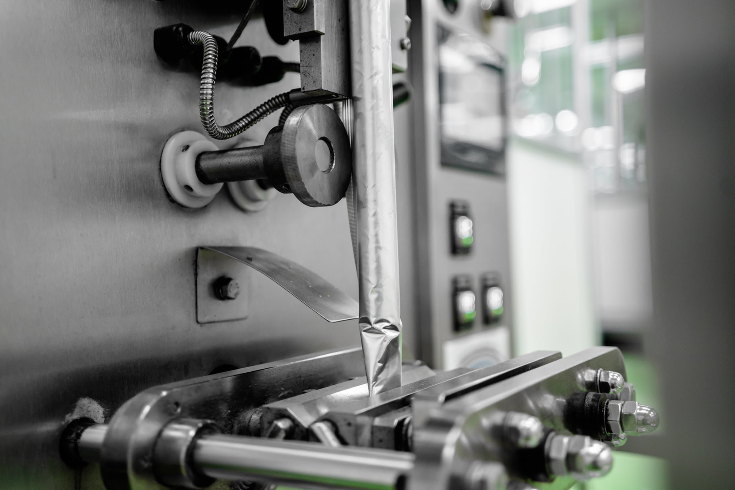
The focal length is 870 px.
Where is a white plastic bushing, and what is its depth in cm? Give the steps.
Position in the image: (186, 169)
Edge pixels: (181, 131), (193, 207)
Apparent size = sqrt((193 - 181)^2 + (207 - 131)^2) = 77 px
Actual size: about 4.2 cm
Distance from the camera = focal length * actual size / apparent size = 870 * 4.2 / 77 = 47.5 cm
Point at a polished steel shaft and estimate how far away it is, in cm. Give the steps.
Position in the image: (301, 463)
Edge pixels: (193, 452), (409, 470)
Apparent size = sqrt((409 - 193)^2 + (470 - 452)^2) = 217 px
Actual size: about 8.4 cm
Distance from the camera = focal length * actual size / apparent size = 870 * 8.4 / 217 = 33.7 cm
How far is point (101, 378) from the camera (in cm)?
43.7
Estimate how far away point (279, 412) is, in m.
0.384
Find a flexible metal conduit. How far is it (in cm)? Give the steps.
Position in the image: (210, 94)
Edge pixels: (189, 35), (247, 128)
Apparent size = sqrt((247 - 189)^2 + (128 - 35)^2) = 110 px
Actual size: about 5.6 cm
Distance from the camera = focal length * actual size / apparent size = 870 * 5.6 / 110 = 44.3 cm
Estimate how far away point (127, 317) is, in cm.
45.1
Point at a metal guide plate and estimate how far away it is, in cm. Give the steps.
Position in the image: (283, 277)
Edge pixels: (200, 249), (357, 307)
Apparent size = sqrt((357 - 200)^2 + (307 - 249)^2) = 167 px
Actual size: about 8.9 cm
Distance from the camera = focal length * actual size / apparent size = 870 * 8.9 / 167 = 46.4 cm
